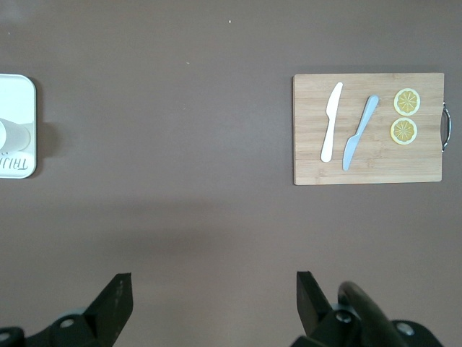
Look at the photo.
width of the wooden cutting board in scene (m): 0.328
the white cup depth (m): 0.578
